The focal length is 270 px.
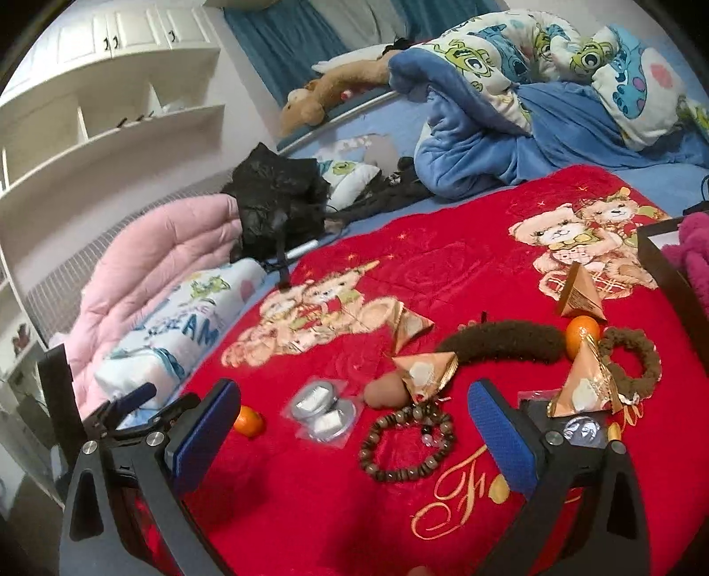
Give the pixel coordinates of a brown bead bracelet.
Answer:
[407, 445]

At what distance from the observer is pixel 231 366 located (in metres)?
0.444

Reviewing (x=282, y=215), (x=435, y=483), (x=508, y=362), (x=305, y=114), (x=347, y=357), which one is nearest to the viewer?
(x=435, y=483)

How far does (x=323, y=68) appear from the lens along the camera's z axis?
131.4 centimetres

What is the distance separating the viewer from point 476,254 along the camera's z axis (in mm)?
402

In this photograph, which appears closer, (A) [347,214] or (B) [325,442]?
(B) [325,442]

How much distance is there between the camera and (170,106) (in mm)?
957

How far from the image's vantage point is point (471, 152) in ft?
2.150

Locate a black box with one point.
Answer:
[678, 283]

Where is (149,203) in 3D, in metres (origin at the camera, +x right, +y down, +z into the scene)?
(-1.087, -0.516, 1.086)

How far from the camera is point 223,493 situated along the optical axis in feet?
0.690

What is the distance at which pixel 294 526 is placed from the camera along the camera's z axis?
0.161 metres

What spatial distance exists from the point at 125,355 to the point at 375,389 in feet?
2.070

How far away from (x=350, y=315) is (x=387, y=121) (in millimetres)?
1100

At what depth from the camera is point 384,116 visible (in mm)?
1067

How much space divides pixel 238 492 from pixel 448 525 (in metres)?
0.202

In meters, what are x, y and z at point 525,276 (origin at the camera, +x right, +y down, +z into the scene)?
(0.217, -0.030, 0.294)

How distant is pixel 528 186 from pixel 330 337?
22.26 inches

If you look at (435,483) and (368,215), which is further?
(368,215)
